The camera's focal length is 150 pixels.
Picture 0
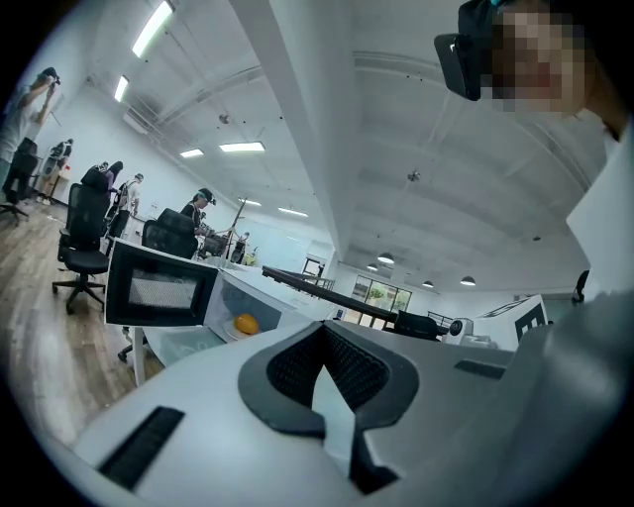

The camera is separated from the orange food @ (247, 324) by 0.48 metres.
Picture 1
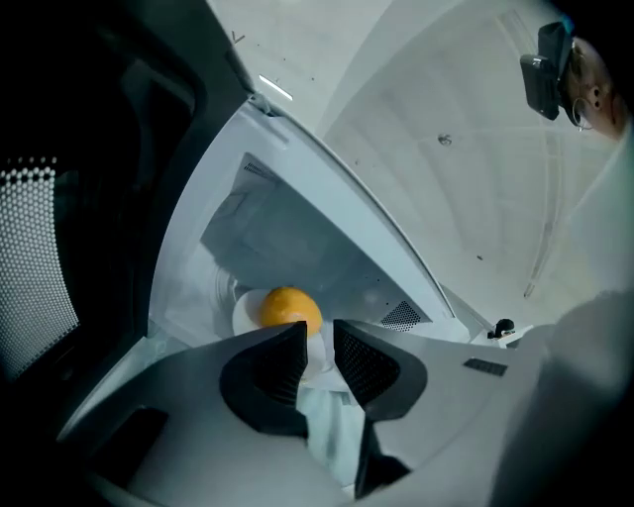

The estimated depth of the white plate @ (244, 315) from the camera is 0.18 metres.
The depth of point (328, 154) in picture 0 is 1.50 metres.
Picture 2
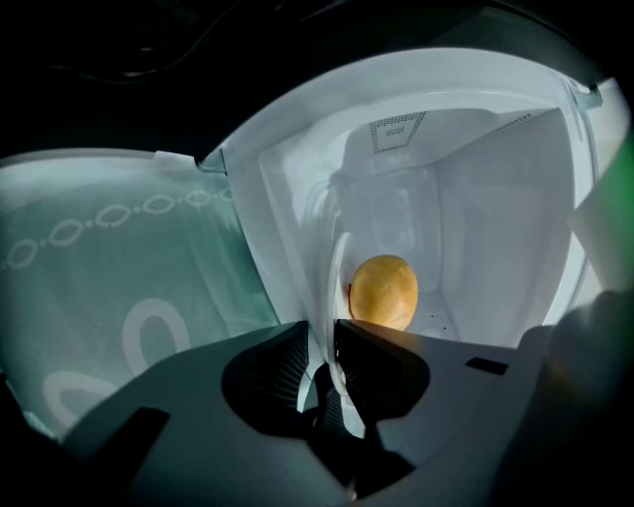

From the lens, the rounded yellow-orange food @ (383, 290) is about 0.11 metres away.
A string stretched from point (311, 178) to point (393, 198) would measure 0.22 metres.
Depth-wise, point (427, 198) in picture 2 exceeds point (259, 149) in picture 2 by 0.17 metres.
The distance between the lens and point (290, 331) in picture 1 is 0.08 metres.
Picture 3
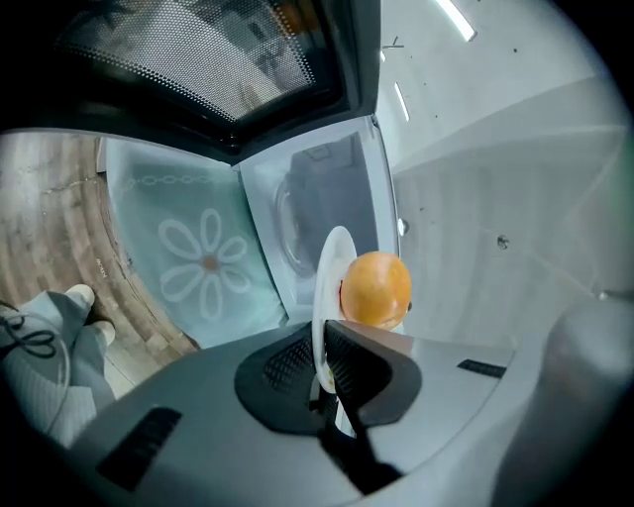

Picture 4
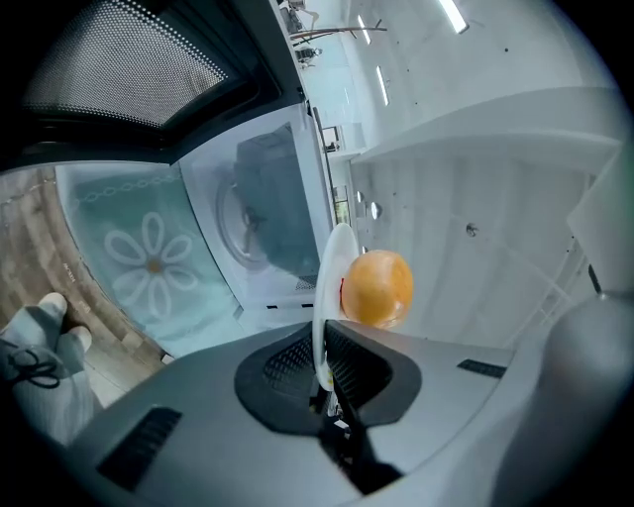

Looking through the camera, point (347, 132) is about 3.77 metres away.
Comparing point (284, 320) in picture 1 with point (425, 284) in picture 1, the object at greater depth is point (284, 320) in picture 1.
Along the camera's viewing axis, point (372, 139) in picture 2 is 0.15 metres out.
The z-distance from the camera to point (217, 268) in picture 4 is 0.28 metres.
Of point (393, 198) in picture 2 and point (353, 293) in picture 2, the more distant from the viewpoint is point (393, 198) in picture 2.
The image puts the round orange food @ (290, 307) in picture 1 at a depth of 0.17 metres.
